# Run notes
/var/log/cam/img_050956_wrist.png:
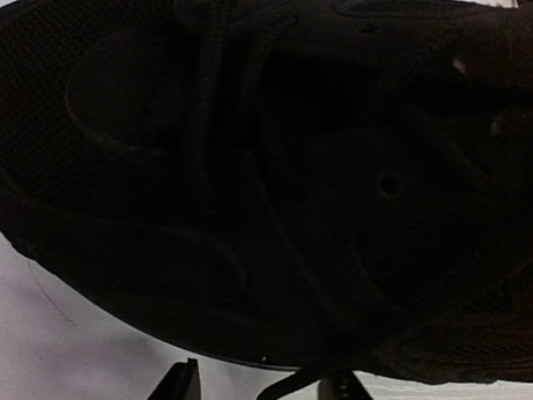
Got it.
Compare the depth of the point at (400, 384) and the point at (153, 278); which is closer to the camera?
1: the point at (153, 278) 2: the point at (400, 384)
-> 1: the point at (153, 278)
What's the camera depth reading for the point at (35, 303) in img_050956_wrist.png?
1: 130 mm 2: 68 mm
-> 1: 130 mm
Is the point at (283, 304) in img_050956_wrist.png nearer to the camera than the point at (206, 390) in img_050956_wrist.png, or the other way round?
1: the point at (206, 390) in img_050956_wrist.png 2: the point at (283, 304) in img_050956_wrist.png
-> 2: the point at (283, 304) in img_050956_wrist.png
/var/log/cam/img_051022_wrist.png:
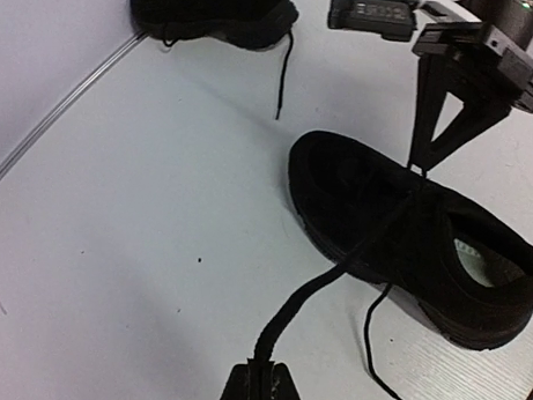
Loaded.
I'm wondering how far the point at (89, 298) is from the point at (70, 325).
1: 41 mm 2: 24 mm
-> 1: 41 mm
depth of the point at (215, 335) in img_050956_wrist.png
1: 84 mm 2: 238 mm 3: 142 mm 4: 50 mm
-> 1: 84 mm
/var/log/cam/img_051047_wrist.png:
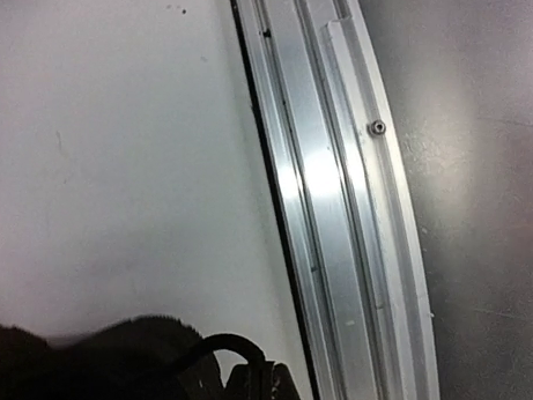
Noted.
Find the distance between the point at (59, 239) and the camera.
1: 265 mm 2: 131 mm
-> 1: 265 mm
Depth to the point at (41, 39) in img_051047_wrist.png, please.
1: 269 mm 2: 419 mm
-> 1: 269 mm
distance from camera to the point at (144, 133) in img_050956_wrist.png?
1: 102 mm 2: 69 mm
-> 2: 69 mm
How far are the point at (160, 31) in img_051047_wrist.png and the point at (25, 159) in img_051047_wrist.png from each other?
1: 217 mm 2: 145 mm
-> 2: 145 mm
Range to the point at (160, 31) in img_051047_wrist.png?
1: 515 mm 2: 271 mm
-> 2: 271 mm
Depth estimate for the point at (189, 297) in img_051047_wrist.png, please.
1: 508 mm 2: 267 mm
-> 2: 267 mm
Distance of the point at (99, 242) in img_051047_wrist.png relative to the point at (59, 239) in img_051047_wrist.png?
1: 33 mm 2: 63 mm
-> 1: 33 mm
